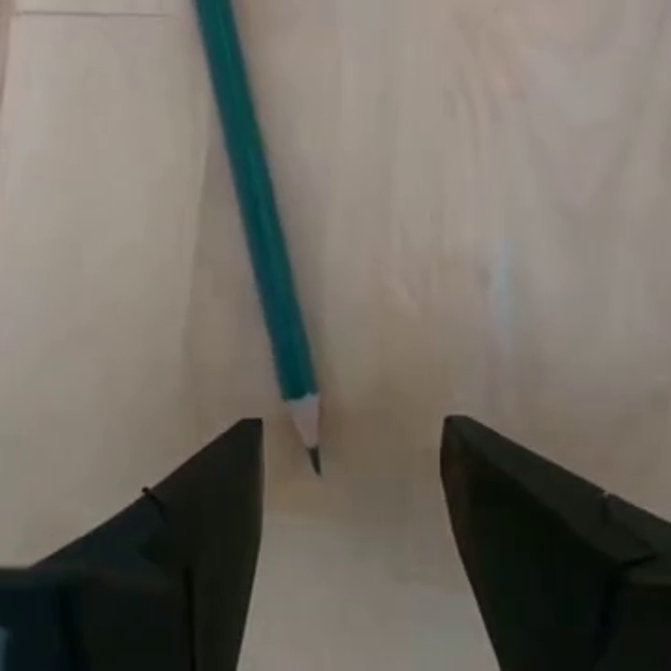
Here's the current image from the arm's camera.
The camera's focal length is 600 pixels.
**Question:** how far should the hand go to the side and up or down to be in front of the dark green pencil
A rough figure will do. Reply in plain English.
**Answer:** About 3 cm to the left and 7 cm up.

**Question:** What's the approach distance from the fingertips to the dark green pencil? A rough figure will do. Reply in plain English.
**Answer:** 4 cm from the fingertips.

